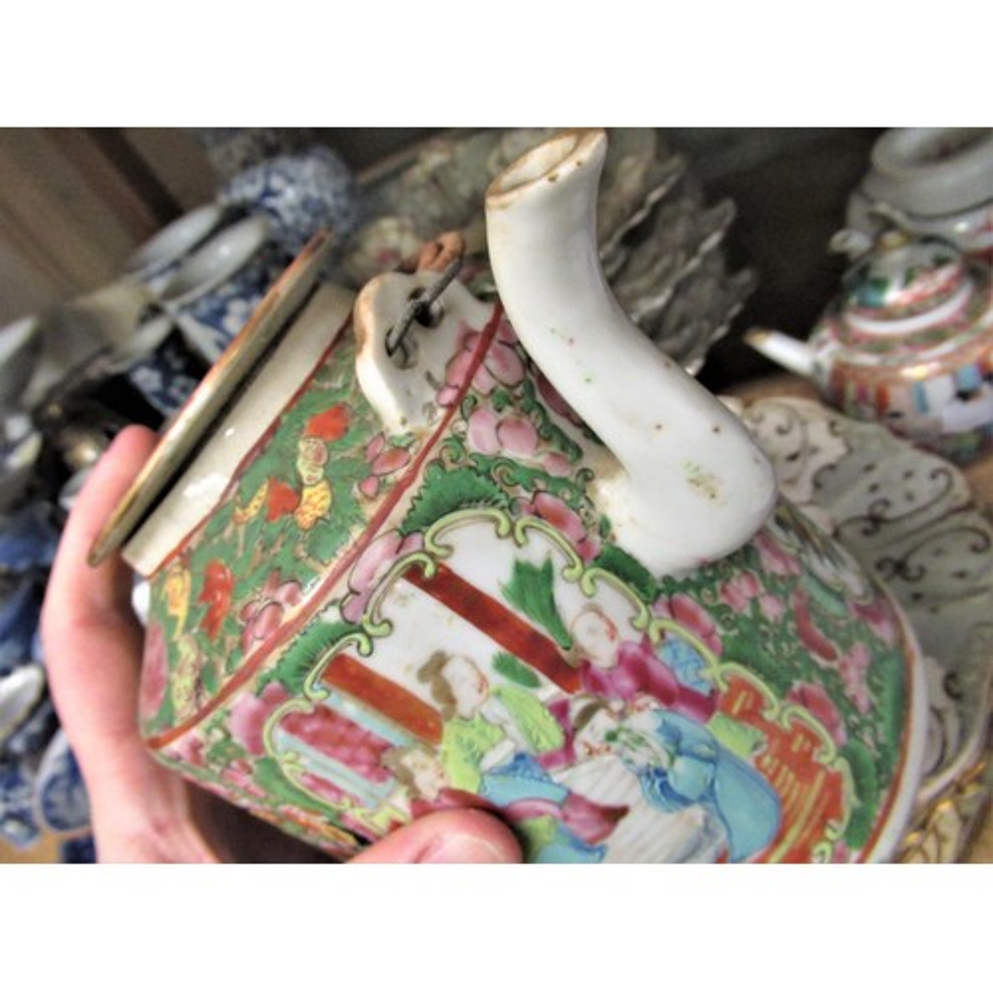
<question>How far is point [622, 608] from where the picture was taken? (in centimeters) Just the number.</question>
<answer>28.5</answer>
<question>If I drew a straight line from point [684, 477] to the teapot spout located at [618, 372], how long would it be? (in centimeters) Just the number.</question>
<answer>2.5</answer>
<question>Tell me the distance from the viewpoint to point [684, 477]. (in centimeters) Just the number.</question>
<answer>27.3</answer>
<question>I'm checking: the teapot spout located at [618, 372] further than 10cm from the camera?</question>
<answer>yep</answer>
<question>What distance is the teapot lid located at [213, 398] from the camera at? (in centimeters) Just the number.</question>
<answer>28.6</answer>
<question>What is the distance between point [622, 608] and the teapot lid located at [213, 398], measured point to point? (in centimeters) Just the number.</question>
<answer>8.9</answer>
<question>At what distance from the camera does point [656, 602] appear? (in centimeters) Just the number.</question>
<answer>28.9</answer>
